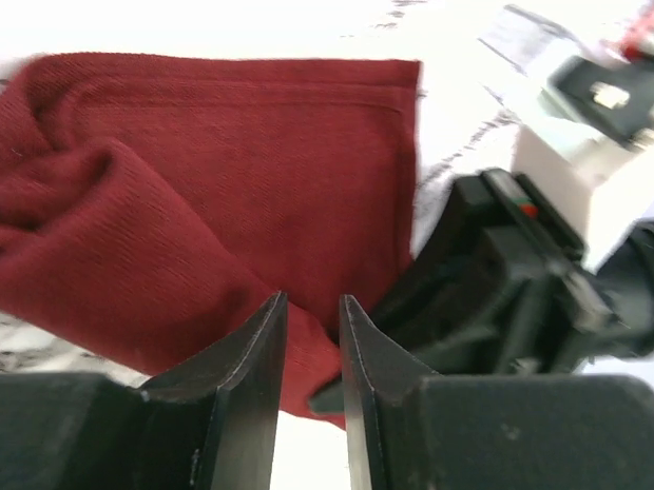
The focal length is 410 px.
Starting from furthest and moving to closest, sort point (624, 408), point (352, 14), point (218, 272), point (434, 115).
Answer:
1. point (434, 115)
2. point (352, 14)
3. point (218, 272)
4. point (624, 408)

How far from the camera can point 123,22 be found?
12.5 cm

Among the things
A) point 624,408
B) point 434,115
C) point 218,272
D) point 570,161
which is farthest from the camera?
point 434,115

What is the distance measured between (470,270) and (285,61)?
0.11 metres

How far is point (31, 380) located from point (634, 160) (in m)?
0.14

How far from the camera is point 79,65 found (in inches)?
4.75

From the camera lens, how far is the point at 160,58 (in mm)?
135

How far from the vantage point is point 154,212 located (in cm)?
12.9

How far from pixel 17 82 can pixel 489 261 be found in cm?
14.9

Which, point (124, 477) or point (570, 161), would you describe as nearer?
point (124, 477)

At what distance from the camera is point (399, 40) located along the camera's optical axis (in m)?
0.20

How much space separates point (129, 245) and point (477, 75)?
0.730ft

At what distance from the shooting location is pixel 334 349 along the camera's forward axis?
0.19m

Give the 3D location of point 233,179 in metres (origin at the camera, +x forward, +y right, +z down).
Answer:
(0.164, -0.037, -0.026)

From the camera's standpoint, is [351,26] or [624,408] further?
[351,26]

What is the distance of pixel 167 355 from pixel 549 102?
145 millimetres

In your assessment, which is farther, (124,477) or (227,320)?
(227,320)

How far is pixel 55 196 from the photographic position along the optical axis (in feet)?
0.39

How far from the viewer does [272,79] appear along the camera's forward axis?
0.16 meters

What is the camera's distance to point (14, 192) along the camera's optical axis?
0.371 ft

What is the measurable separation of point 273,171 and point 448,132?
5.00 inches

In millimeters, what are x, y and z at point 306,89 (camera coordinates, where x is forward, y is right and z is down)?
(174, -9, -66)

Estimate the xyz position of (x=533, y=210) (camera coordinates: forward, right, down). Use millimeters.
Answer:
(148, 74, -13)
